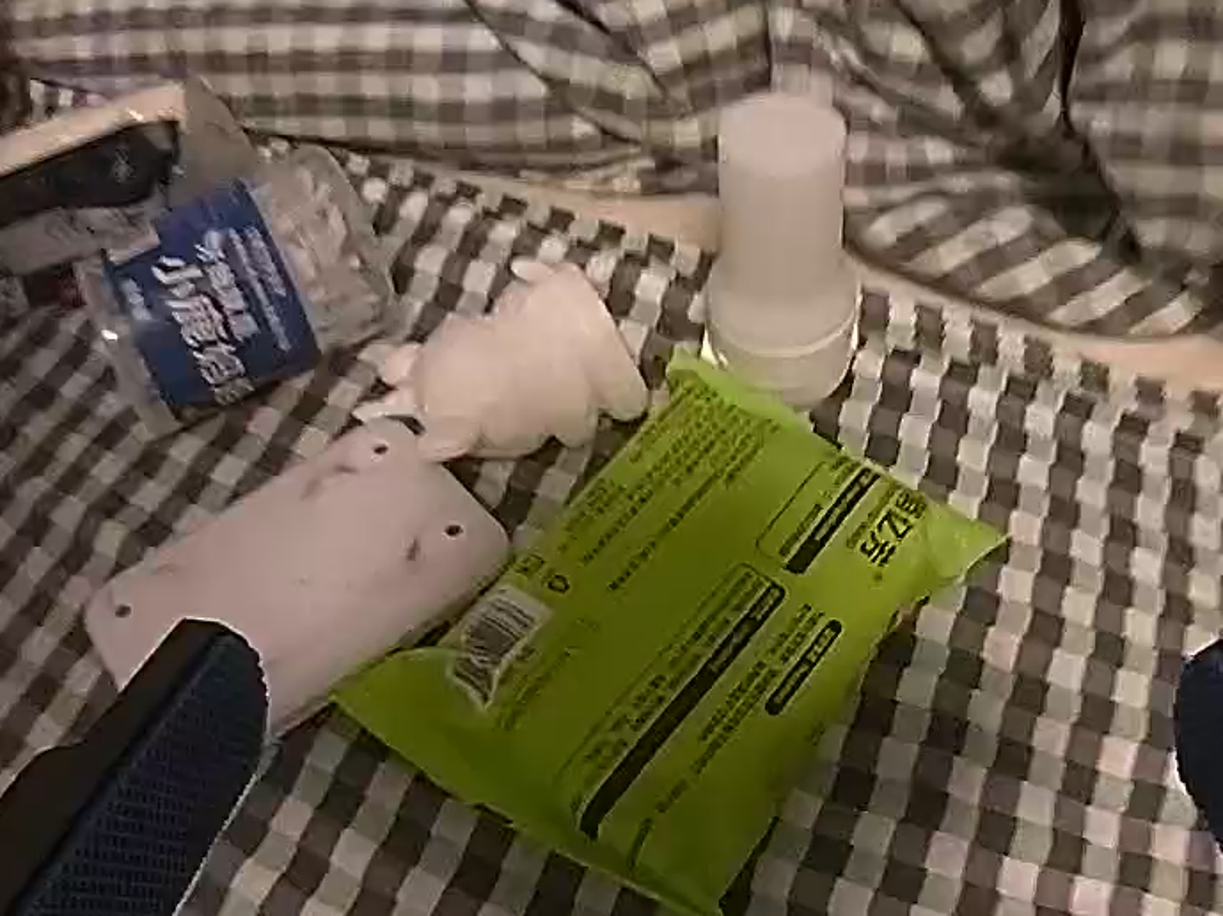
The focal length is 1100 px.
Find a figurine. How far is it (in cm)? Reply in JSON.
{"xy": [531, 370], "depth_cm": 29.7}
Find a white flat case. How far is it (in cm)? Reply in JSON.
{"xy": [318, 584], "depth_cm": 25.5}
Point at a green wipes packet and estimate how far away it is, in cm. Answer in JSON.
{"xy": [673, 616], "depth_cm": 24.5}
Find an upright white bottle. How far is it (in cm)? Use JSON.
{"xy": [778, 247], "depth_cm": 28.5}
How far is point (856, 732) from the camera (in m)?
0.26
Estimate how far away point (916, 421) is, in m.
0.33
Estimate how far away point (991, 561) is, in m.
0.29
